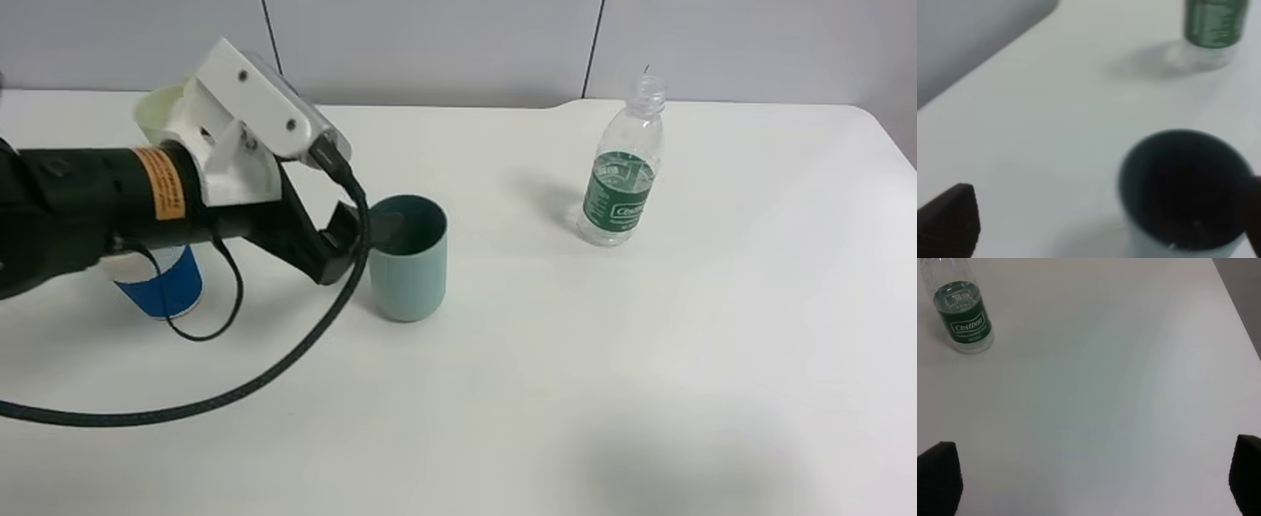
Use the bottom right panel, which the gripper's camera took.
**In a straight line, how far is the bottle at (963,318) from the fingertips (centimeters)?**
About 30.1cm.

